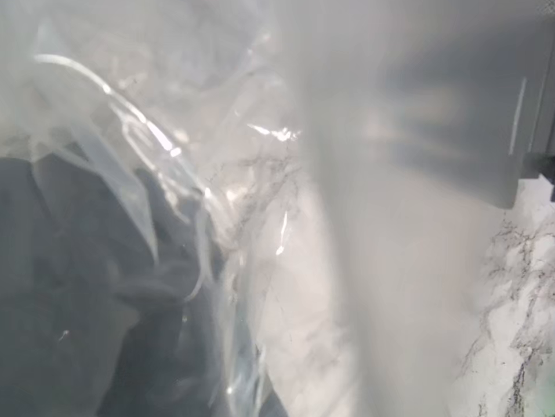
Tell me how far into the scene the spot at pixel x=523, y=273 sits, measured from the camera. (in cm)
40.8 cm.
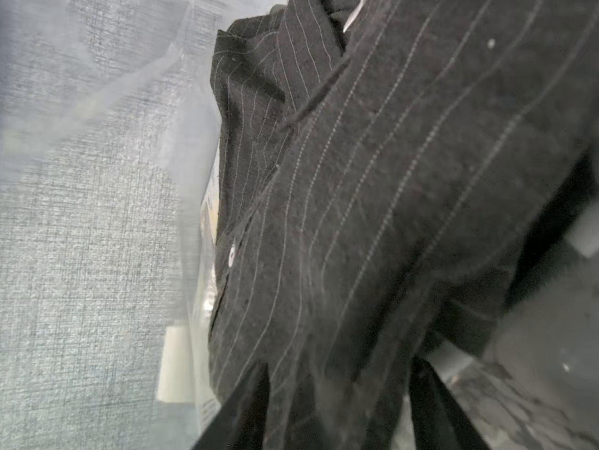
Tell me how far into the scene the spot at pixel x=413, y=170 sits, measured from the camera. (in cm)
6.9 cm.
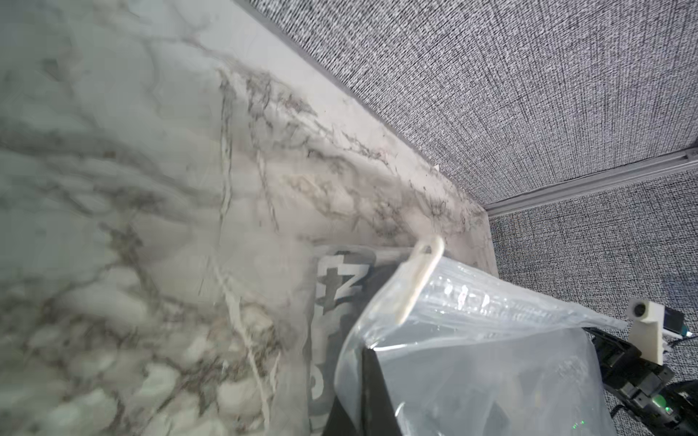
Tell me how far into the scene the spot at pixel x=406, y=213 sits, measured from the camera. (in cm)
38.0 cm.
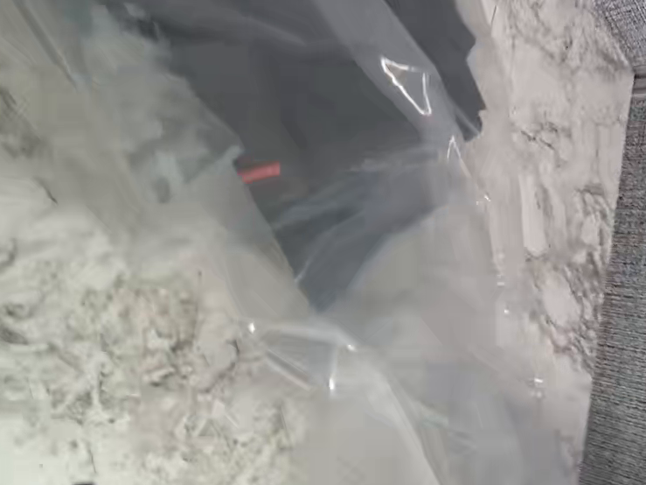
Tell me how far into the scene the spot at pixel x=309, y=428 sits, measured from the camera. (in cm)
42.2 cm.
